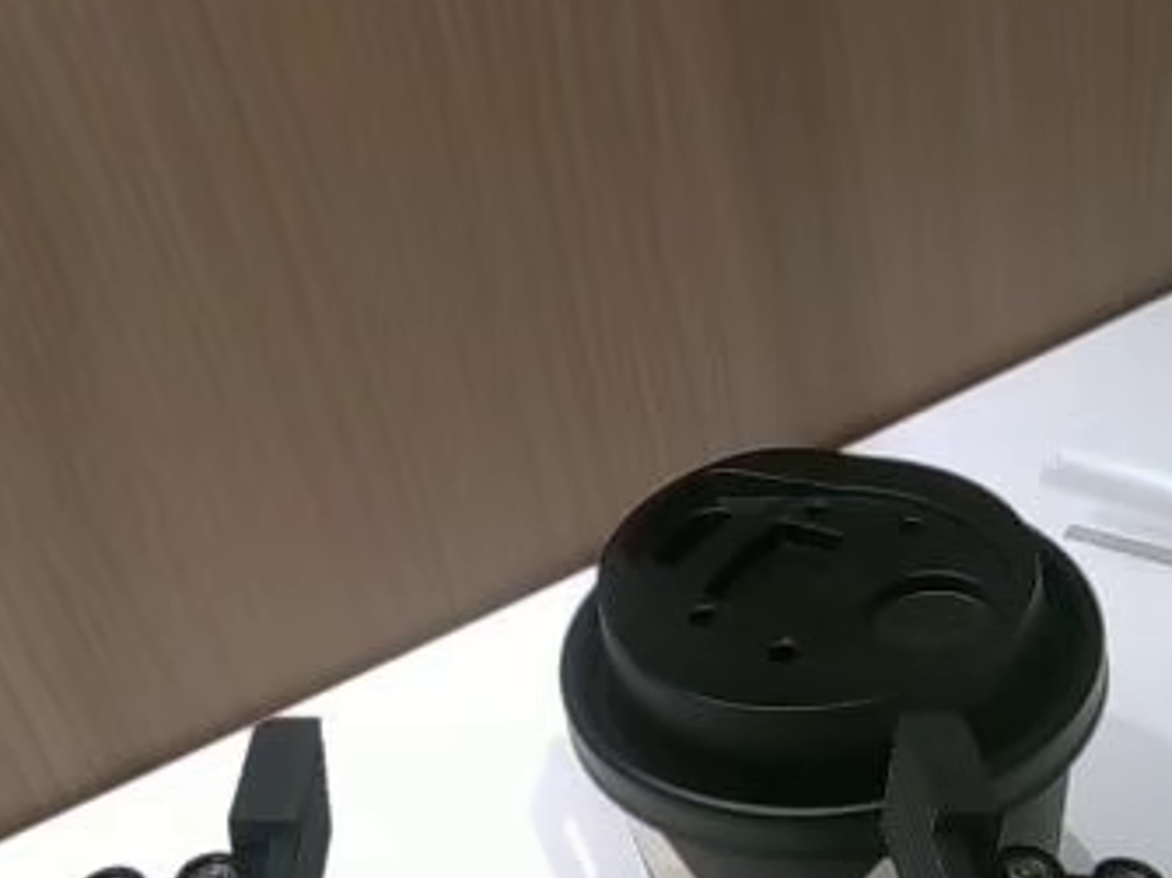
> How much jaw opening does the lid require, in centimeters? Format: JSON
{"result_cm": 8.0}
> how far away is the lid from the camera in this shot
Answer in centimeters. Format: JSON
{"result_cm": 20.8}
